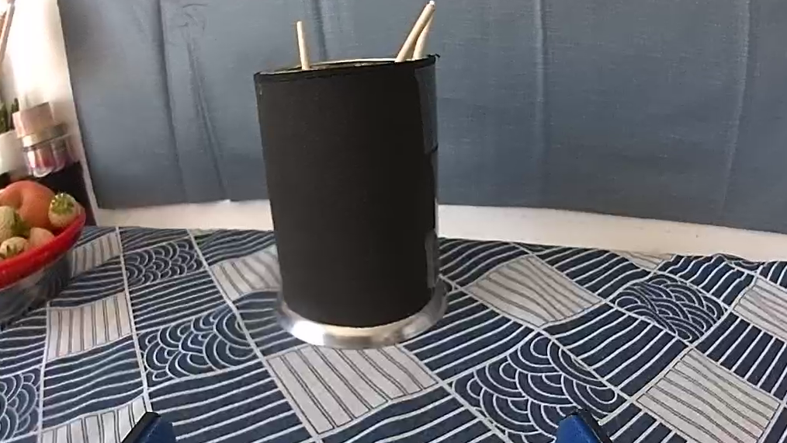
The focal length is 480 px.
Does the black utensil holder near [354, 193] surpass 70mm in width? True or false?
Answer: True
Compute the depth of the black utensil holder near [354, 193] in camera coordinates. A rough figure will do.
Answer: ~10in
